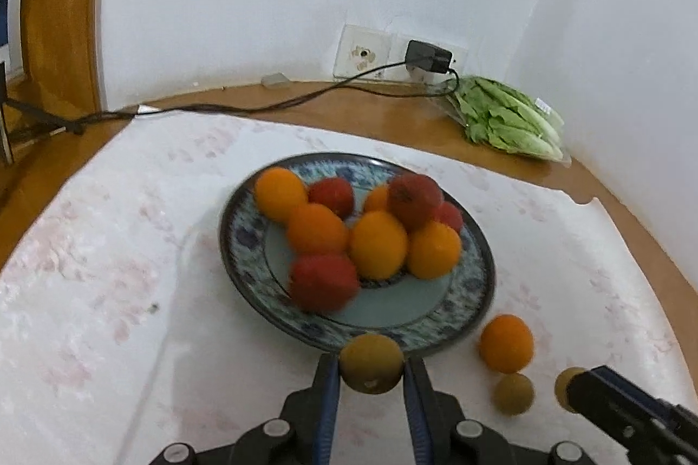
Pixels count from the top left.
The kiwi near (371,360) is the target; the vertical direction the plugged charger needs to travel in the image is down.
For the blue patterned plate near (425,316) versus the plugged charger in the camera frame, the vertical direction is down.
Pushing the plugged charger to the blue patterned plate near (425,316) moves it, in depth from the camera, closer
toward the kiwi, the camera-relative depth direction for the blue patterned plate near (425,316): closer
